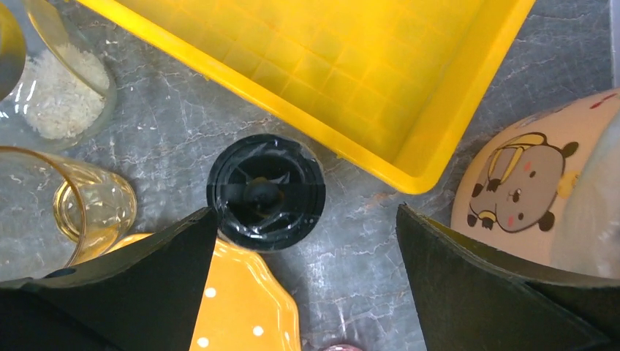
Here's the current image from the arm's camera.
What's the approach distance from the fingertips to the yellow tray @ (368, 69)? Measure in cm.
16.6 cm ahead.
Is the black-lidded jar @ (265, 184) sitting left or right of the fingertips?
Left, that's it.
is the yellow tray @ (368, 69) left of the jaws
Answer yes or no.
no
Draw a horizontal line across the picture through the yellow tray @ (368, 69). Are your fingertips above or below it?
The fingertips appear below the yellow tray @ (368, 69) in the picture.
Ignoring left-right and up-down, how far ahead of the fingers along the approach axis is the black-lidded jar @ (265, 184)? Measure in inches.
Looks like 0.6 in.
